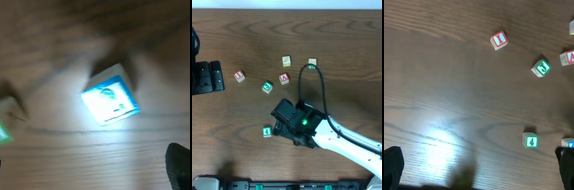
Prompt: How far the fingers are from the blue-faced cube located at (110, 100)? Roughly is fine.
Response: ~4 cm

